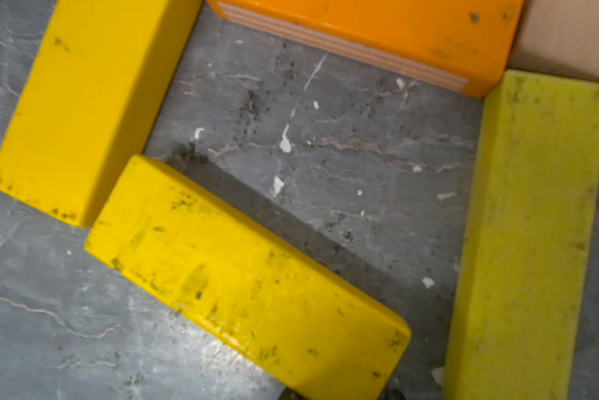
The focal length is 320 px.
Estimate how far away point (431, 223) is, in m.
0.099
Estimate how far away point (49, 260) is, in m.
0.104
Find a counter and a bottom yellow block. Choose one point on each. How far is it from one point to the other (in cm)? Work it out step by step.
Counter: pixel (29, 381), depth ≈ 10.4 cm
Bottom yellow block: pixel (246, 282), depth ≈ 8.4 cm
Offset in the image plane ≈ 8.3 cm
Depth offset = 10.4 - 8.4 = 2.0 cm
Distance = √(offset in the image plane² + depth offset²) = √(8.3² + 2.0²) = 8.5 cm
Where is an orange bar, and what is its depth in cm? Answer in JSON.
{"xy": [360, 4], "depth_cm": 8.7}
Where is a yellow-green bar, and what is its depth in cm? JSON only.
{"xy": [528, 252], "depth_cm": 8.5}
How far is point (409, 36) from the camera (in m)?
0.086
